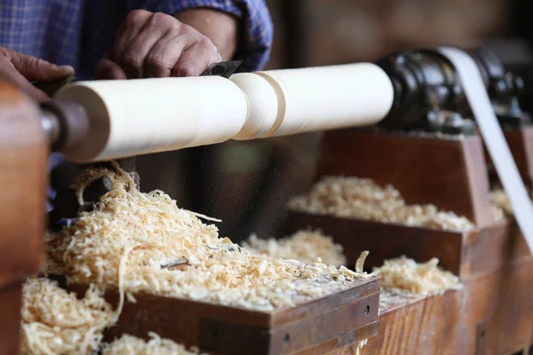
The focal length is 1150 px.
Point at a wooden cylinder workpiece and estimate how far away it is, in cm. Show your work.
Location: (225, 108)
Endpoints: (54, 98), (393, 92)
Apparent span = sqrt((393 - 54)^2 + (98 - 92)^2) = 339 px
Physical span ≈ 37.0 cm
Depth = focal length * physical span / apparent span = 1150 * 37.0 / 339 = 125.5 cm
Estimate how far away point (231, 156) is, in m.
1.452
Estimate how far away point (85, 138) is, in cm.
113.7
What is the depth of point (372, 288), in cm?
127.4
